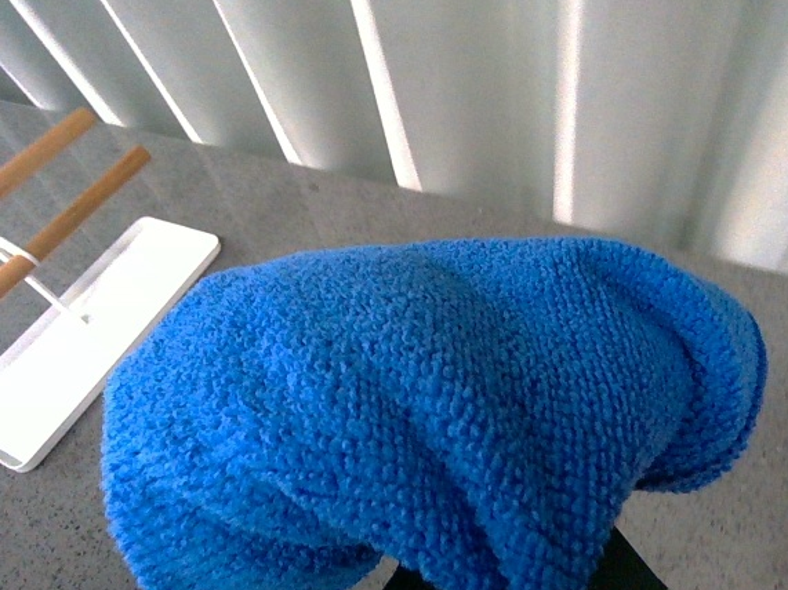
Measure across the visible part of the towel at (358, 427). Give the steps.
Real size ≈ 10.2 cm
Endpoints: (103, 408), (739, 457)
Size in the image = √((739 − 103)² + (457 − 408)²) = 638 px
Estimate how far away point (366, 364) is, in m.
0.071
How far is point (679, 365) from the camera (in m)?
0.088
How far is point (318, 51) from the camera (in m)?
0.482
